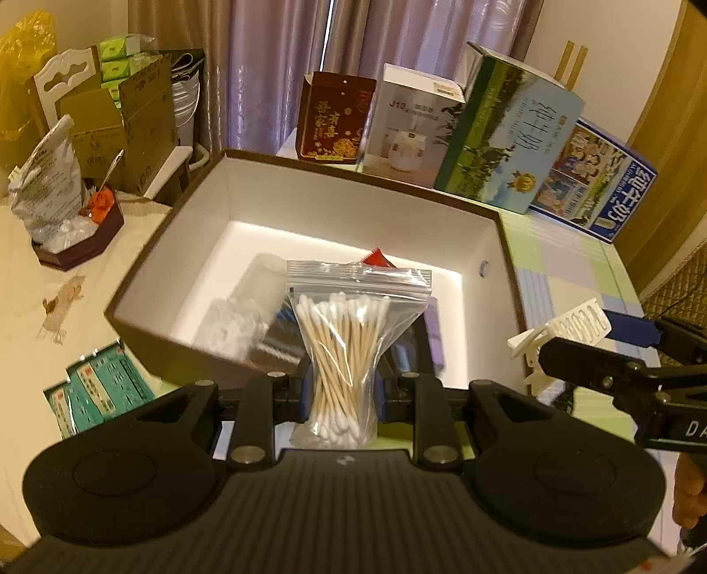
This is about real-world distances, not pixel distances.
**Estimate the distance that separates point column 314, row 148 and point column 281, row 167.**
0.203 m.

**If I drew a straight line from point column 368, row 277 to point column 158, row 161, how long would it be?**
1.188 m.

**Taking 0.4 m as the threshold, is point column 158, row 161 beyond it from the camera?**
Yes.

**Estimate depth: point column 281, row 167.**
0.365 m.

**How far from point column 113, row 290 is point column 268, row 184?**
0.538 m.

**Can you tell how much farther the camera is from point column 113, row 290 than from point column 532, row 439?**
0.579 m.

**What's the depth of point column 268, row 184 in this frame?**
0.385 m.

**Does the gap between the lens and point column 368, row 277 exceed 0.1 m?**
Yes.

